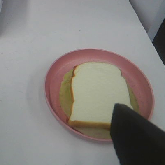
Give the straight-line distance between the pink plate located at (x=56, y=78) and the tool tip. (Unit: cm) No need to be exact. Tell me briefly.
It measures 31 cm.
